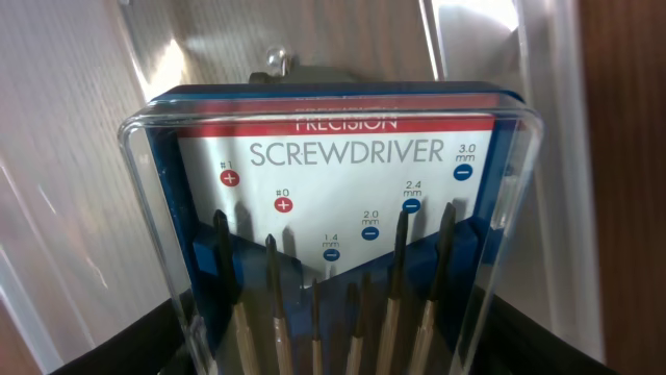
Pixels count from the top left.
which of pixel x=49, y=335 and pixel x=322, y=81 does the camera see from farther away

Pixel x=49, y=335

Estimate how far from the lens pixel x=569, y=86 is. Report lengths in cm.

Approx. 16.9 cm

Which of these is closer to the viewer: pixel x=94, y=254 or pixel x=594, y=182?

Pixel x=594, y=182

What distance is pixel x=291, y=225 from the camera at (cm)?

Approx. 7.4 cm

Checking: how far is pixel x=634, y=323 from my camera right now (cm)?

Approx. 19.9 cm

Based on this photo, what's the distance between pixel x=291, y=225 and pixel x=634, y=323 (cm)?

Approx. 23.8 cm

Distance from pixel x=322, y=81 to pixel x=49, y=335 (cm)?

Approx. 27.4 cm

